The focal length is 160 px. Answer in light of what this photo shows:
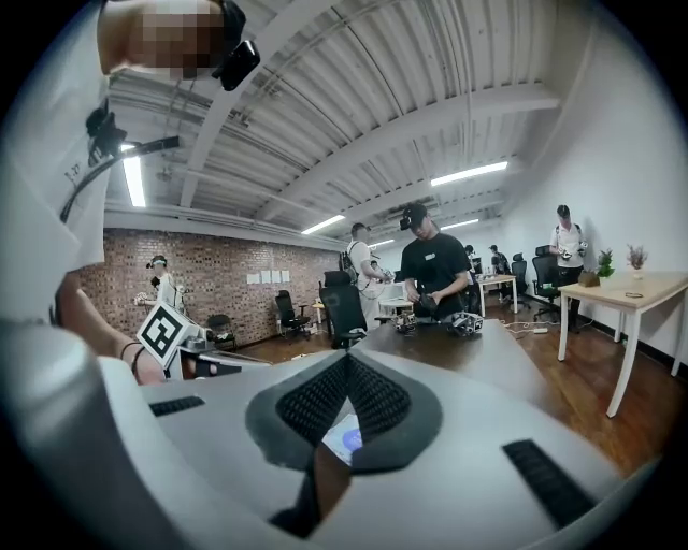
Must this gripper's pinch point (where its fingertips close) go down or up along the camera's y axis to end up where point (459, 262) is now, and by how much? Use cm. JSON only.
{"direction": "up", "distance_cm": 10.1}

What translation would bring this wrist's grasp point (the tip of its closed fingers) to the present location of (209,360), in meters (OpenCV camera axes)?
(-0.162, 0.059, 0.042)

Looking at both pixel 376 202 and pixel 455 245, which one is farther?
pixel 376 202

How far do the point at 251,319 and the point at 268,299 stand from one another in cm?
63.8

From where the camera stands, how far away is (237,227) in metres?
3.151

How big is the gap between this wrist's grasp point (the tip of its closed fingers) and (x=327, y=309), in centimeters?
143.8

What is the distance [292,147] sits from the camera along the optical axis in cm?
187.2

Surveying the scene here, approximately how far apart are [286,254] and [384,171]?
3.187 m

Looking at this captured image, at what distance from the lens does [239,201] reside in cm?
284.1

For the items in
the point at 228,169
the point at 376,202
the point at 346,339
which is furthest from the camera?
the point at 376,202

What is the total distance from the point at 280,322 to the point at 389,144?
4.045 meters

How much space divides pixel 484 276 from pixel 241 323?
549.5cm

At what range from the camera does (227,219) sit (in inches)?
112.33

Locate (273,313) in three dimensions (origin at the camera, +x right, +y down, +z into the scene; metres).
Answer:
(-1.770, 1.058, 3.690)

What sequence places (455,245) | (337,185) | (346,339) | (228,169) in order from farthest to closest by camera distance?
(337,185)
(228,169)
(346,339)
(455,245)

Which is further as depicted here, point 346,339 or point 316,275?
point 316,275

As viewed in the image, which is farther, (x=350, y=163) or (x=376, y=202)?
(x=376, y=202)

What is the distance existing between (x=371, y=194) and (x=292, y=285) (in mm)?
3077

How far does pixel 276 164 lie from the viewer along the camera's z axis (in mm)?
2138

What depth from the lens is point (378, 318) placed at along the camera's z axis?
5.365ft

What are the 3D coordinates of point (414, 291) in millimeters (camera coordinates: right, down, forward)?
(498, 158, 1119)

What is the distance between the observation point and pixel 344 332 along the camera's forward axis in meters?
1.465

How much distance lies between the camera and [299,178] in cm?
250.1

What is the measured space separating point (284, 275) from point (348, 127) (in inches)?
140.58

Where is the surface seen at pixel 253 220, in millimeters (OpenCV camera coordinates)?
(-1911, -1015, 2989)

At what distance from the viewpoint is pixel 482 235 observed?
4.307 meters

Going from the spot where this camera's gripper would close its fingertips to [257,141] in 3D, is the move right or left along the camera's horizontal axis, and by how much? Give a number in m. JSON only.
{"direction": "left", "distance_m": 1.145}
